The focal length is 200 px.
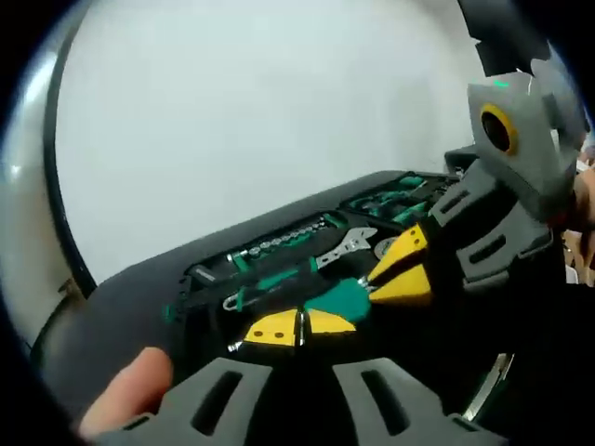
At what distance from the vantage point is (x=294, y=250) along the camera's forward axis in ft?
0.84

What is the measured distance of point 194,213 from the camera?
20.02 inches

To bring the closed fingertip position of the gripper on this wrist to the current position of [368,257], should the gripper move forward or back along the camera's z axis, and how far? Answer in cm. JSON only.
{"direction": "forward", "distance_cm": 7.1}

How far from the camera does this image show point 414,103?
2.560 ft

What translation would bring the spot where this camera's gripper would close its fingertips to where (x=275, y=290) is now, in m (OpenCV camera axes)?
(-0.023, 0.016, 0.060)

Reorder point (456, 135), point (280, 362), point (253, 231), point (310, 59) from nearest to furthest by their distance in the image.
1. point (280, 362)
2. point (253, 231)
3. point (310, 59)
4. point (456, 135)

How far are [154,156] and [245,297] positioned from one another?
0.50 m

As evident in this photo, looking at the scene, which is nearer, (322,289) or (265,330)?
(265,330)

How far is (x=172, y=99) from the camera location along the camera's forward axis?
392 millimetres

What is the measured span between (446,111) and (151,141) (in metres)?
1.64

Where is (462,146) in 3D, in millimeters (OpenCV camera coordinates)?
(1320, -627, 1119)

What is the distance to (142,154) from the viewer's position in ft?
1.30

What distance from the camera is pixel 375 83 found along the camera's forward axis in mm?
660

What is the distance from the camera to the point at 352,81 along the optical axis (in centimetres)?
61.8

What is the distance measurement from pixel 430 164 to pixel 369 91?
1.930 ft

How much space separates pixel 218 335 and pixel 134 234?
52.3 cm

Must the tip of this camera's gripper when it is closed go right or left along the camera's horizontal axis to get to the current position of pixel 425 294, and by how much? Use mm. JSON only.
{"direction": "right", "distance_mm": 75}

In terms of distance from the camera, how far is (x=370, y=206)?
340 millimetres

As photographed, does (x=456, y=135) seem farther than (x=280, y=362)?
Yes

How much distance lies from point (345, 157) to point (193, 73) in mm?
599

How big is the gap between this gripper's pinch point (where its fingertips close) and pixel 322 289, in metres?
0.05

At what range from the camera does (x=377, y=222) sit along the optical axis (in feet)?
0.88

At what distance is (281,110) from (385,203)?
440mm

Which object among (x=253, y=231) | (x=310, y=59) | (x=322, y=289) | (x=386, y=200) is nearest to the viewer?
(x=322, y=289)

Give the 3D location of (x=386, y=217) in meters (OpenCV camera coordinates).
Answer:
(0.129, -0.007, 0.282)

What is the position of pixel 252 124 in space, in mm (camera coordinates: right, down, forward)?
(-147, -290, 520)

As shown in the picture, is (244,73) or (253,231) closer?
(253,231)
